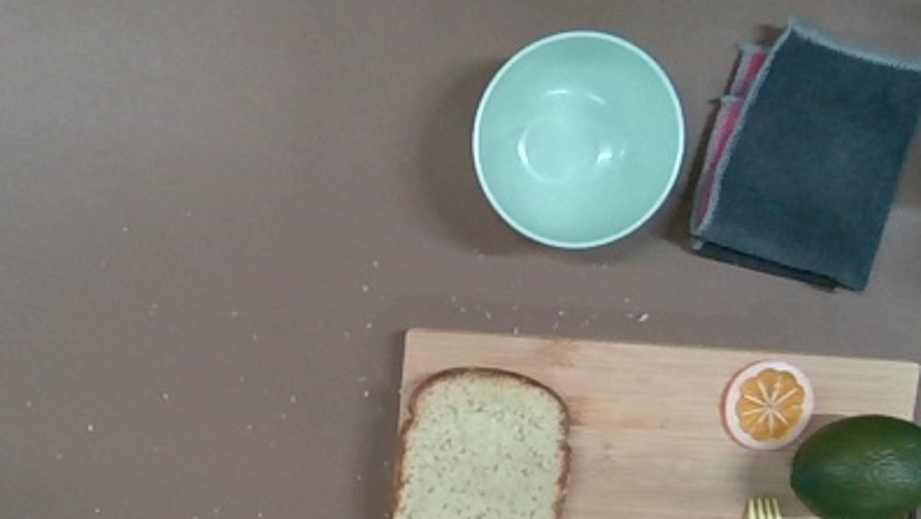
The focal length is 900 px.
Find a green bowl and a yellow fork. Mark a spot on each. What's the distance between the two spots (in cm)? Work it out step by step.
Green bowl: pixel (577, 136), depth ~ 54.2 cm
Yellow fork: pixel (764, 517), depth ~ 57.5 cm
Gap across the image ~ 26.8 cm
Depth gap = 57.5 - 54.2 = 3.3 cm
Straight-line distance = sqrt(gap across the image**2 + depth gap**2) = sqrt(26.8**2 + 3.3**2) = 27.0 cm
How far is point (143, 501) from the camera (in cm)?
60.1
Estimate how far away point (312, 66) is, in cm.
55.2
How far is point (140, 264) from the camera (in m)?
0.574
